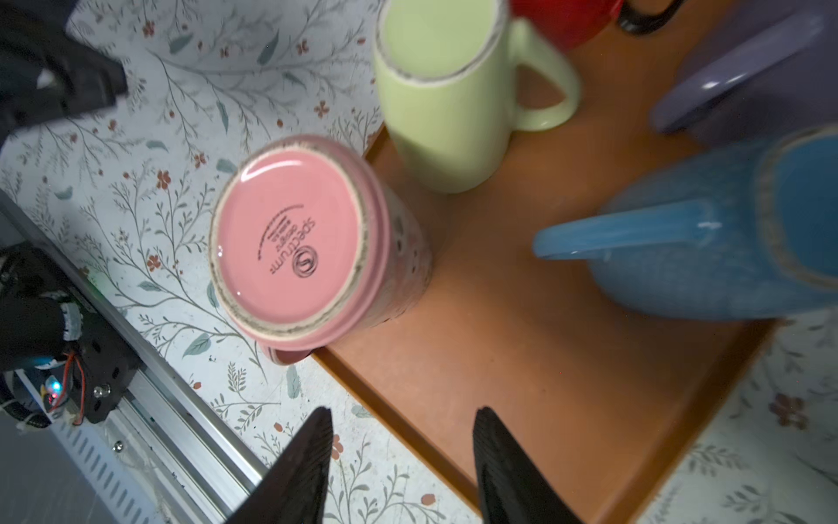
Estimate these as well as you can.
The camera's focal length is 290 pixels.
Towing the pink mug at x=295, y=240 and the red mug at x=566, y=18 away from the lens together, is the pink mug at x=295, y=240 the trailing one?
yes
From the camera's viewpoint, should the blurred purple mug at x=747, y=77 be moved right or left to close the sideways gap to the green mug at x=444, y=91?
left
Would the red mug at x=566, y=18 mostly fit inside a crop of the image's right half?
yes
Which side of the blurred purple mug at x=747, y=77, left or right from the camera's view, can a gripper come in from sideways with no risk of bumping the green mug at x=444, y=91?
right
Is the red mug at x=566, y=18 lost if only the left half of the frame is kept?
yes
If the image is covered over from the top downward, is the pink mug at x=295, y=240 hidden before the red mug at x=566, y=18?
no
